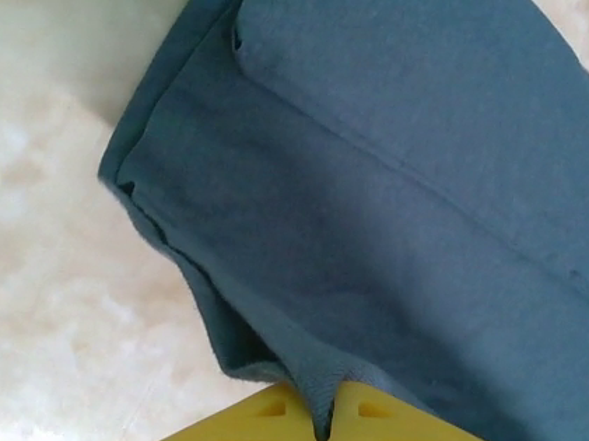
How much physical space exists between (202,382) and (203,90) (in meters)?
0.124

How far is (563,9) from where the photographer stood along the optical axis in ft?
0.983

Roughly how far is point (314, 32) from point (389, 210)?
92 mm

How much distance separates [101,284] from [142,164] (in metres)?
0.049

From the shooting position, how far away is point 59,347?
0.698 feet

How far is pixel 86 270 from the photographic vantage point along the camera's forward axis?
21.2 centimetres

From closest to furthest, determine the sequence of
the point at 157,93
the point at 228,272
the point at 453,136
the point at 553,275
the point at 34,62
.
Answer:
the point at 34,62 < the point at 157,93 < the point at 228,272 < the point at 453,136 < the point at 553,275

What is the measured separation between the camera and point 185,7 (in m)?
0.213

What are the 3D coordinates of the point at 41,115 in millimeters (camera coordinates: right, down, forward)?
(-90, -37, 197)

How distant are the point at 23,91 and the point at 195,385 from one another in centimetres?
13.4

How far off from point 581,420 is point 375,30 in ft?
0.966

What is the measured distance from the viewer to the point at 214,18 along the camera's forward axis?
219 millimetres

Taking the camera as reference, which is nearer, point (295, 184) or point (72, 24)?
point (72, 24)

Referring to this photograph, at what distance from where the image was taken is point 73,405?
8.59 inches

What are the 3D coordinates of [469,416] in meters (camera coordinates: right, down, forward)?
(0.103, 0.115, 0.320)

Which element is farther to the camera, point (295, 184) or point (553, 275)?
point (553, 275)

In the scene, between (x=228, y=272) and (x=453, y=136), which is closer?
(x=228, y=272)

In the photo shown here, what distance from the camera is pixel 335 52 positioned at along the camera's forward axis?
243 mm

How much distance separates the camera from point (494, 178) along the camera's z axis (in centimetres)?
29.5

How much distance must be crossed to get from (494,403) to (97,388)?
0.228 m

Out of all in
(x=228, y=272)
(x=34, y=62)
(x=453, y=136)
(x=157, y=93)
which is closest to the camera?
(x=34, y=62)

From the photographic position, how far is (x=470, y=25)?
270 millimetres

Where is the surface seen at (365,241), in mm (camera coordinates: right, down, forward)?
(35, 10, 268)
